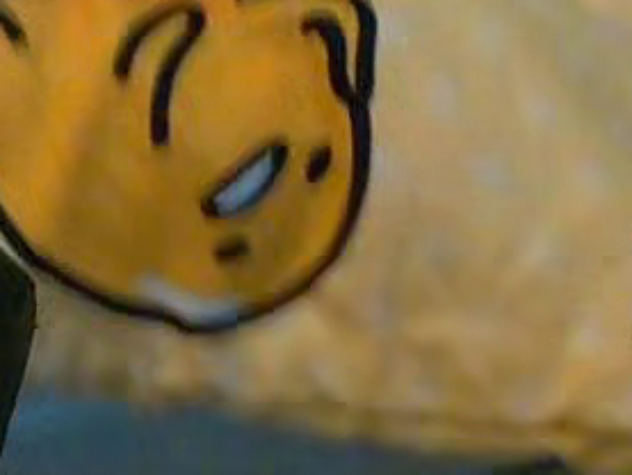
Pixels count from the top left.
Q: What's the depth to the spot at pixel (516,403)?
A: 27.7 centimeters
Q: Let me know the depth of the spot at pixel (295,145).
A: 27.9 centimeters
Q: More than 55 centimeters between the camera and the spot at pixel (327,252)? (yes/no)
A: no
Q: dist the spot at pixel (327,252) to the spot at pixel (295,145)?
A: 3.4 centimeters
